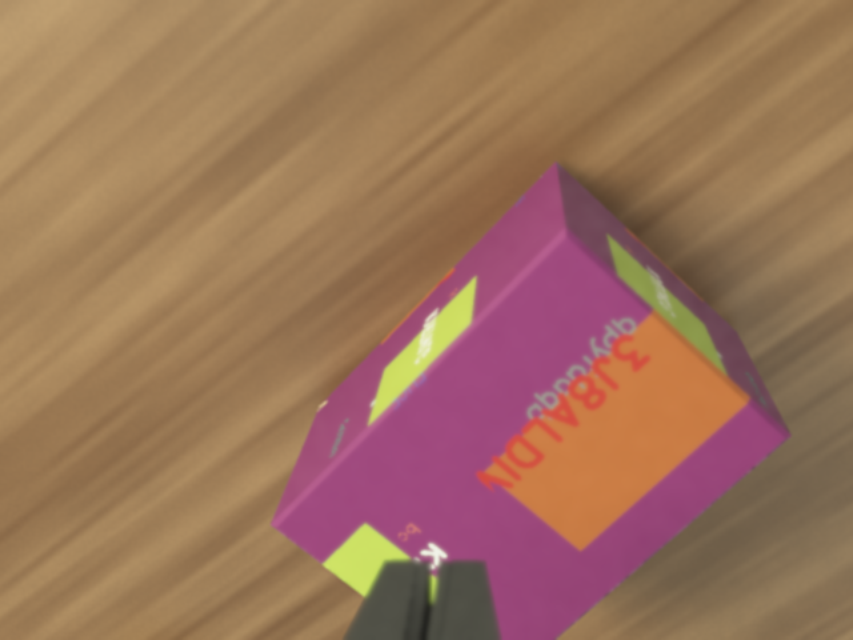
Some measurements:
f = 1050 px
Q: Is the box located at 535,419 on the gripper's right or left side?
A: right
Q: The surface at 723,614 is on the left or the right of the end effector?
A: right
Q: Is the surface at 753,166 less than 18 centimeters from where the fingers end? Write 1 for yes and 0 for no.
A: 1
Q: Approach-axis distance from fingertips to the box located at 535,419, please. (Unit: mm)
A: 36
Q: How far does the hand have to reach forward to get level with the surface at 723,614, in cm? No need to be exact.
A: 8
